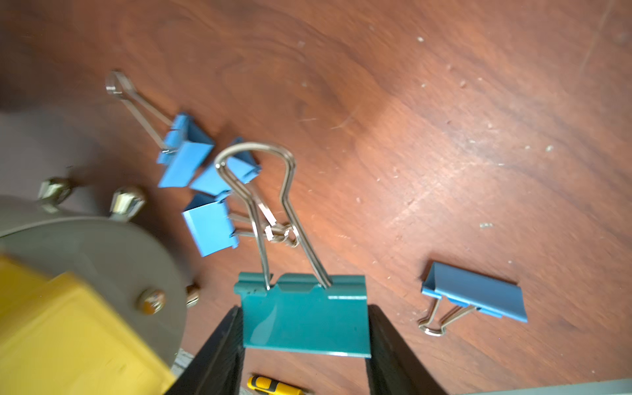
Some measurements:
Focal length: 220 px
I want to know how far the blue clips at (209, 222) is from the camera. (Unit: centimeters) 19.0
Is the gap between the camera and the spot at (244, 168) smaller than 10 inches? yes
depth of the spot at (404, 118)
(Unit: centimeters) 11.6
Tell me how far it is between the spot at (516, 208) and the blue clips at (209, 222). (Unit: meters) 0.211
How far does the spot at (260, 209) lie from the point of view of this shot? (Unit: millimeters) 185
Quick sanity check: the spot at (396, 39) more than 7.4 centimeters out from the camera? yes
